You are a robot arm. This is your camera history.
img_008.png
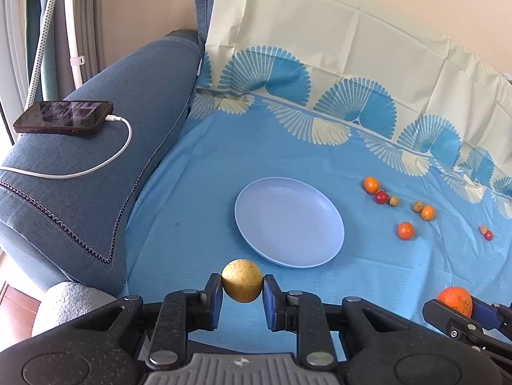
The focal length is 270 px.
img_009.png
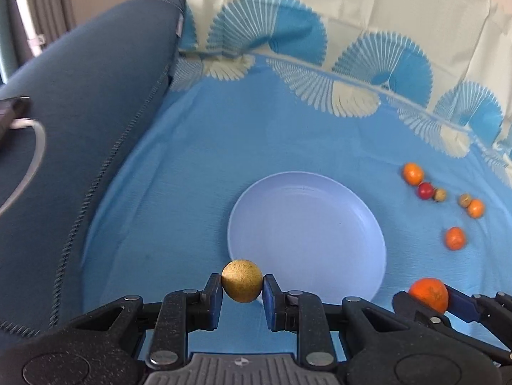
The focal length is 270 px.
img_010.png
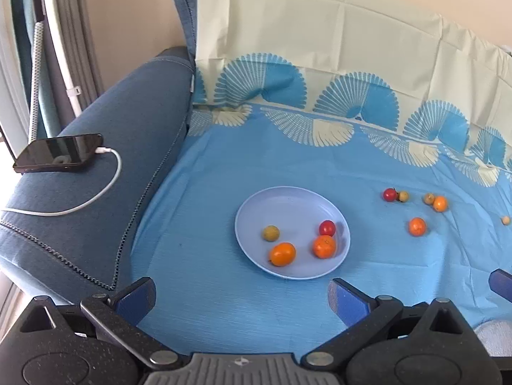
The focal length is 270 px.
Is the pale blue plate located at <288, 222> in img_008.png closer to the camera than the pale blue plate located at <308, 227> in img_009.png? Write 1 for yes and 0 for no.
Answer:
0
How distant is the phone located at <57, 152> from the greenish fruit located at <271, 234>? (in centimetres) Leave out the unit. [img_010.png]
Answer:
36.2
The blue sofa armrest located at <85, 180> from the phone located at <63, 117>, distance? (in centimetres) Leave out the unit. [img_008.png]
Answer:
11.7
